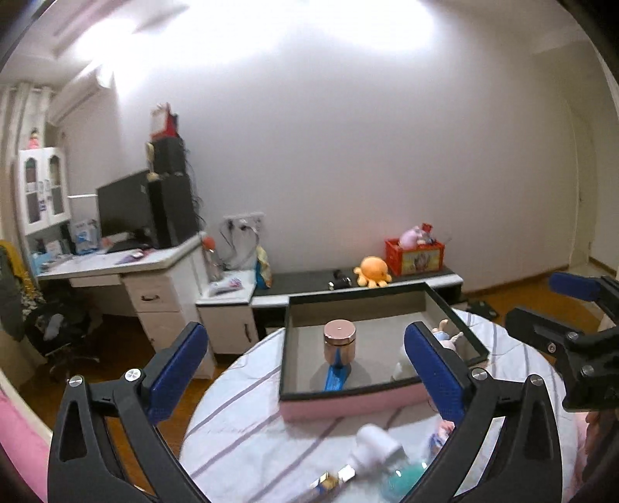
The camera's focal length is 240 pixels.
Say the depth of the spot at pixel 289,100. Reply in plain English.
Close to 117.3 cm.
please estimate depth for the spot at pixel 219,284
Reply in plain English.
Approximately 125.8 cm.
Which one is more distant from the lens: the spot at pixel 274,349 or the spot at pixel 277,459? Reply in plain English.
Probably the spot at pixel 274,349.
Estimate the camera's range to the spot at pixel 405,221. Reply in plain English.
140.7 cm or so.
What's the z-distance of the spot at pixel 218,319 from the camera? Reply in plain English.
The spot at pixel 218,319 sits about 115.8 cm away.
